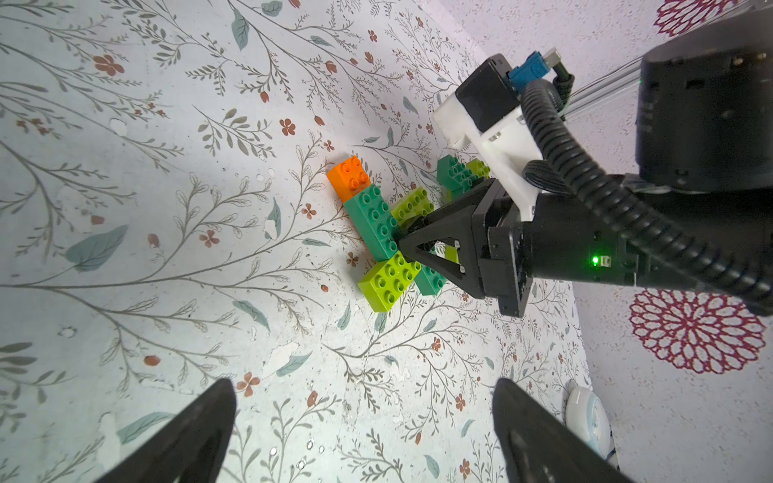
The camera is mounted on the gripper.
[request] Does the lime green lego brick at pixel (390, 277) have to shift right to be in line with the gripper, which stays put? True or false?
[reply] false
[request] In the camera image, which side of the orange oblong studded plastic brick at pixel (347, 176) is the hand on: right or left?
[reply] right
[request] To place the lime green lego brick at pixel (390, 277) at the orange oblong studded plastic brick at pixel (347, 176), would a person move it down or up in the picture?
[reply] up
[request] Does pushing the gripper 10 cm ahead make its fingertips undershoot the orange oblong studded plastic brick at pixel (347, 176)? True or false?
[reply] true
